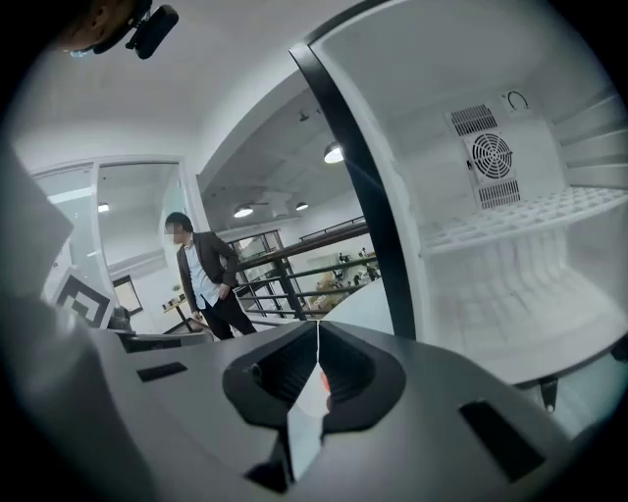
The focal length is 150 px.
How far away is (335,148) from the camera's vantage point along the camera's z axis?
2039 mm

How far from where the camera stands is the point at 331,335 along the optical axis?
9.0 centimetres

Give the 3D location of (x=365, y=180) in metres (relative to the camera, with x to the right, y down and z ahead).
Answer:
(0.038, -0.053, 0.106)

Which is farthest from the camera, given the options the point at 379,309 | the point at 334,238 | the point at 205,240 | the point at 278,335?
the point at 205,240

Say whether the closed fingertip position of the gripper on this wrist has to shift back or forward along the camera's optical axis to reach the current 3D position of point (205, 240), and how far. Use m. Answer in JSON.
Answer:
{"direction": "forward", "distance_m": 1.008}

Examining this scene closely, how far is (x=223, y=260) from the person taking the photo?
1.226m

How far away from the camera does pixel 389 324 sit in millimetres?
329

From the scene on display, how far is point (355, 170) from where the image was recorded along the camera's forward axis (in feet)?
0.350

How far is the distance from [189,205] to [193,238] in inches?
15.94

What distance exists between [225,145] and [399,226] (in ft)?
5.351

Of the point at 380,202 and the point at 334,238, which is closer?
the point at 380,202

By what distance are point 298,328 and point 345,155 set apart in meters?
0.135

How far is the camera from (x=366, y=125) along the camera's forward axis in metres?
0.090

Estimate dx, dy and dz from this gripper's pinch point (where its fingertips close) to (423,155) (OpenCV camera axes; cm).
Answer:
(20.0, -22.3, 10.1)

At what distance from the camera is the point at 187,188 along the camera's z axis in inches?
46.81

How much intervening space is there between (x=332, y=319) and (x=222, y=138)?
163.2cm

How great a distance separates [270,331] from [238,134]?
1563 mm

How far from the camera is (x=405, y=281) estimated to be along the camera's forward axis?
11.2 centimetres

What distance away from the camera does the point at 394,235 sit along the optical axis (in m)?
0.107

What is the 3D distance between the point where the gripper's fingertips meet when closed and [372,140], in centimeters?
14.2

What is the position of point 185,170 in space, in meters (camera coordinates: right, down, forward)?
(-1.391, -0.848, 1.174)

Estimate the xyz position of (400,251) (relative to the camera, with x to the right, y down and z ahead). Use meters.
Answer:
(0.066, 0.002, 0.108)

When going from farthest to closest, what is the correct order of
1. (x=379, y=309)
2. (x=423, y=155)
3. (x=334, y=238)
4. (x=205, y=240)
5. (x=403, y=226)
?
(x=205, y=240) > (x=334, y=238) > (x=379, y=309) > (x=423, y=155) > (x=403, y=226)

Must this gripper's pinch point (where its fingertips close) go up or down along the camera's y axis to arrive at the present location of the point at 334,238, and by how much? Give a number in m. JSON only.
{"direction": "up", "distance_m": 0.117}

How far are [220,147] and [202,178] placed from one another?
53.1 centimetres

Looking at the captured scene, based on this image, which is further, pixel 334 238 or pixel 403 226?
pixel 334 238

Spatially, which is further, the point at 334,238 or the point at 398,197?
the point at 334,238
